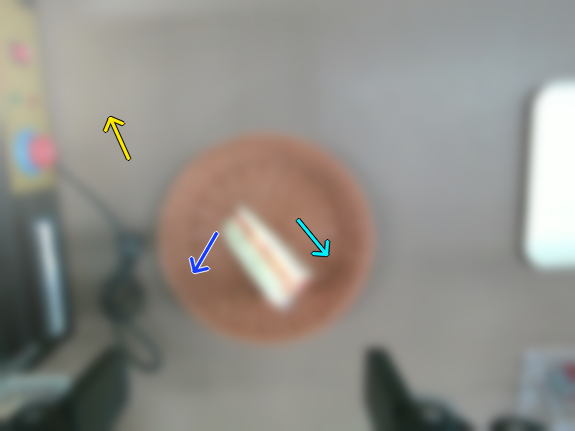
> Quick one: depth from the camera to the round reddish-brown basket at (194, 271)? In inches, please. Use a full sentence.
The distance between the lens and the round reddish-brown basket at (194, 271) is 23.1 inches.
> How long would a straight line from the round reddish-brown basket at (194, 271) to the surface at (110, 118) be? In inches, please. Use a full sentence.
The estimated distance from the surface at (110, 118) to the round reddish-brown basket at (194, 271) is 9.8 inches.
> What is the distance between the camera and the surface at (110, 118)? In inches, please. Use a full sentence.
The camera depth at the surface at (110, 118) is 22.4 inches.
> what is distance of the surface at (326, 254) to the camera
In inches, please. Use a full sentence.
Along the camera's viewing axis, the surface at (326, 254) is 23.3 inches out.
